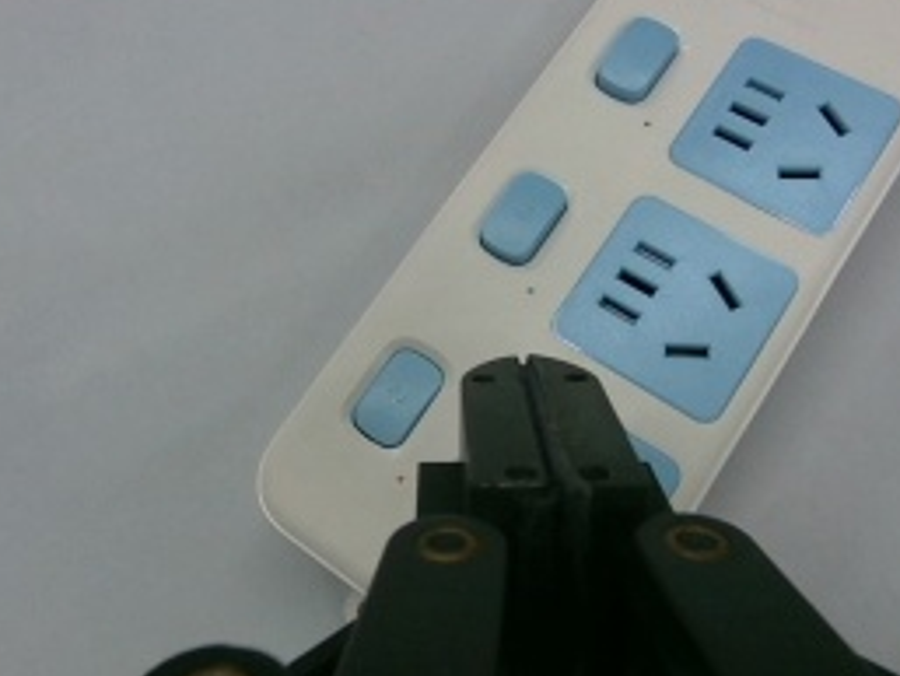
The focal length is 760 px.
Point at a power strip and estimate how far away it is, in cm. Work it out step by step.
Position in the image: (632, 225)
Opposite edges: (484, 158), (776, 370)
Span in the image = √((776 - 484)² + (370 - 158)²) = 361 px
Real span ≈ 6.9 cm
Depth = focal length × real span / span in the image = 760 × 6.9 / 361 = 14.5 cm
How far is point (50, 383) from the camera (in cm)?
18.4
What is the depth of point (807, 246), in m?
0.140
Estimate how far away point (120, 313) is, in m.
0.187
